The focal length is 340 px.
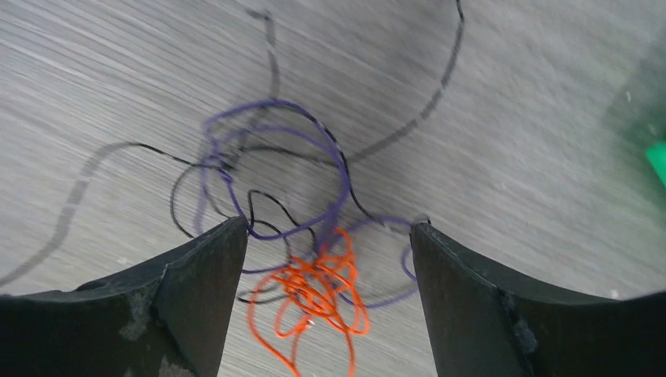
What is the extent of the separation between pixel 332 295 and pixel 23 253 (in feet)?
0.599

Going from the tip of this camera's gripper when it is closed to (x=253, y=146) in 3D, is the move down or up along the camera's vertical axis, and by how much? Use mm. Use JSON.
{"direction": "up", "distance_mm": 39}

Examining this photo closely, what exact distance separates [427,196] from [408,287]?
0.054 meters

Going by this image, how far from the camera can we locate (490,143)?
17.2 centimetres

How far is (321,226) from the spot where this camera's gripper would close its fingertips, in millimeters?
37

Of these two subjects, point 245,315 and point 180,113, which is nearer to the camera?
point 180,113

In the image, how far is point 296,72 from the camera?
16.7 centimetres

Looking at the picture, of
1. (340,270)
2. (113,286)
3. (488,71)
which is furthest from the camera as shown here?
(340,270)

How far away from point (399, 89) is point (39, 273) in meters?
0.232

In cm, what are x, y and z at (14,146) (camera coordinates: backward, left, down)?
(-18.1, 17.2, -2.3)

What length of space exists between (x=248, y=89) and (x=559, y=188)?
0.168 metres

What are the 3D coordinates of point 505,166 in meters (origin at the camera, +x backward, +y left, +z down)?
(-0.174, -0.088, -0.012)

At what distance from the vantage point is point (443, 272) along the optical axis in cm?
10.7

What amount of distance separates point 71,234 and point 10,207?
35 mm

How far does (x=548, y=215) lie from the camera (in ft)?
0.589

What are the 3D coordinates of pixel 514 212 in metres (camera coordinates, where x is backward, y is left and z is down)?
(-0.180, -0.096, 0.012)

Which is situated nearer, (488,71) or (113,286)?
(113,286)

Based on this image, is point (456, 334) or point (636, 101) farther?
point (636, 101)

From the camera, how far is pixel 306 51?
164 mm

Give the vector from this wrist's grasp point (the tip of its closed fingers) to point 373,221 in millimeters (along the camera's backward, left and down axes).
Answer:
(-35, -24, 1)

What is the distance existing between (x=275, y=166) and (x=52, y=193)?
127 millimetres

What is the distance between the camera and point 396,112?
0.170 metres

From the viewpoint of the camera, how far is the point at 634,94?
163mm

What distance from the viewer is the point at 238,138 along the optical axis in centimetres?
17.6

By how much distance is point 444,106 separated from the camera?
168 millimetres

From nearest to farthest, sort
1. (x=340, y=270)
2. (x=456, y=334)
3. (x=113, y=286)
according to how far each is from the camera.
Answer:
(x=113, y=286) < (x=456, y=334) < (x=340, y=270)

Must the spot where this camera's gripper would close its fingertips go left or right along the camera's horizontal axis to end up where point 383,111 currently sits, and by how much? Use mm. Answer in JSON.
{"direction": "right", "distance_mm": 27}
